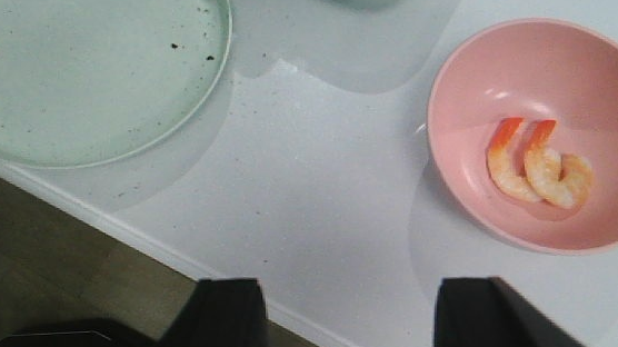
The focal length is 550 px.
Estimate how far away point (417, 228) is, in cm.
33.3
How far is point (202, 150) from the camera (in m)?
0.340
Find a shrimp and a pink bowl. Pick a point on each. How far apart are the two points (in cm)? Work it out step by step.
Shrimp: at (561, 177), depth ~ 33.2 cm
Pink bowl: at (535, 69), depth ~ 33.7 cm
Offset across the image ~ 6.8 cm
Depth offset = 33.7 - 33.2 = 0.5 cm
Straight-line distance = sqrt(offset across the image**2 + depth offset**2) = sqrt(6.8**2 + 0.5**2) = 6.8 cm
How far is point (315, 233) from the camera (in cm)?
32.9
